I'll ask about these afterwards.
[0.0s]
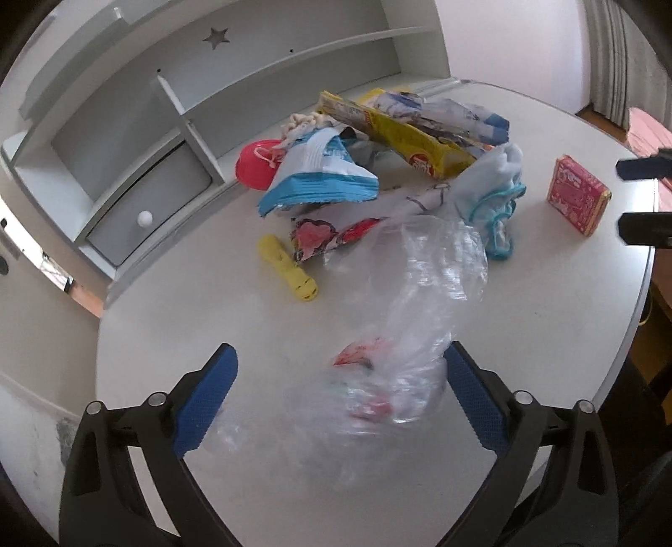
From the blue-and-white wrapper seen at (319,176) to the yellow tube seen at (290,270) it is three inches.
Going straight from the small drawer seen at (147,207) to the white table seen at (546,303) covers eighteen inches.
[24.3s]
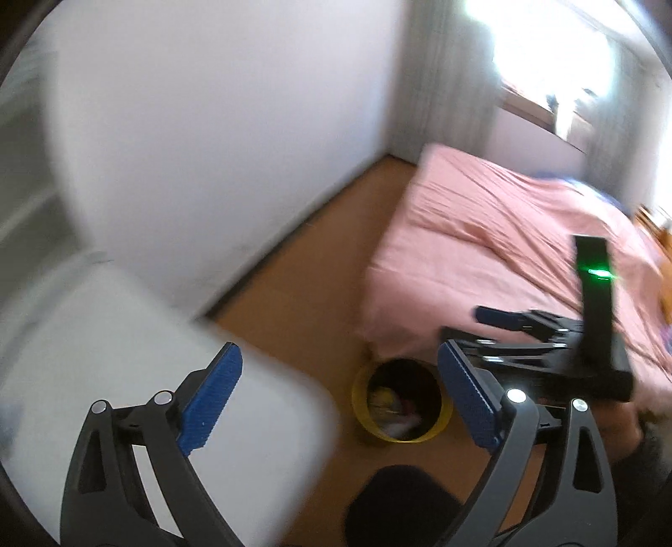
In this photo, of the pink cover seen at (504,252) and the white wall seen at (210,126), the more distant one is the pink cover.
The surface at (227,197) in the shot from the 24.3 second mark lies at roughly thirty-three inches from the camera.
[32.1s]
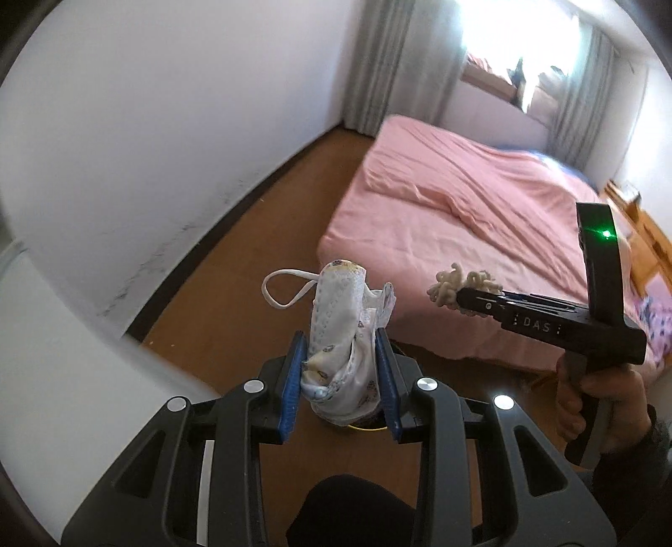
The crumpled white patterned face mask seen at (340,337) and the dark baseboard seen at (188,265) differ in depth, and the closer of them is the crumpled white patterned face mask.
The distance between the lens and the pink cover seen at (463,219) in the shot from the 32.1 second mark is thirty-two inches.
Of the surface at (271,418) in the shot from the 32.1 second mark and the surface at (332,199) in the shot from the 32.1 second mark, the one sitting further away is the surface at (332,199) in the shot from the 32.1 second mark.
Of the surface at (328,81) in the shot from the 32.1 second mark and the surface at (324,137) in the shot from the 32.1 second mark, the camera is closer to the surface at (328,81) in the shot from the 32.1 second mark.
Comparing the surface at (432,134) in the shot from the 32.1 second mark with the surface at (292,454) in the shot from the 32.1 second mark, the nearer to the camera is the surface at (292,454) in the shot from the 32.1 second mark.
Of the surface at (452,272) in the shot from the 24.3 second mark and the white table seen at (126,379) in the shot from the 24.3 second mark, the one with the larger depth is the surface at (452,272) in the shot from the 24.3 second mark.
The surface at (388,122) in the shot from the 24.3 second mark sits ninety-one inches from the camera.
